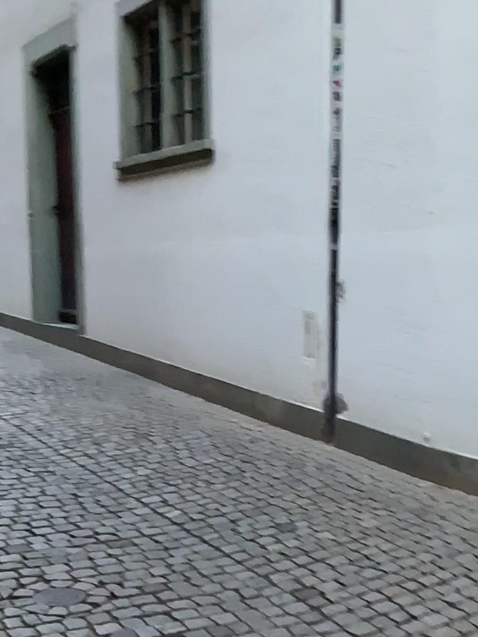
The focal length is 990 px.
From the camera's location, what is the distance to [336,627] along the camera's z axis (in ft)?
11.2

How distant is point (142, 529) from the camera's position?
14.5 ft

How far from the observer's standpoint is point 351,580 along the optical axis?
151 inches

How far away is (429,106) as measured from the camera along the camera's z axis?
5052 mm

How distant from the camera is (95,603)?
3.54 m
